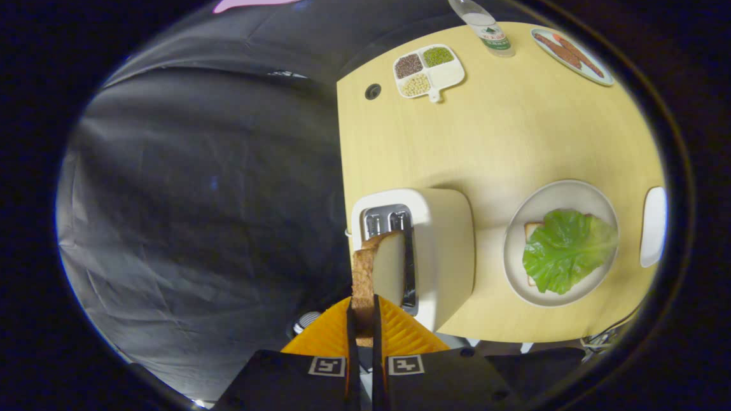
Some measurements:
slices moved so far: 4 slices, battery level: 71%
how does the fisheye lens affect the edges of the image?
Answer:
the edges are dark and curved, with the view fading to black around the corners.
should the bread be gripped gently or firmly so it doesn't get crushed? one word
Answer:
gently
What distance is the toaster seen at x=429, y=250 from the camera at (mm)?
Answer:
204
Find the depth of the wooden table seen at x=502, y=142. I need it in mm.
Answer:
276
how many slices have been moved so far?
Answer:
4 slices
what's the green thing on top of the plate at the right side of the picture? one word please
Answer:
lettuce
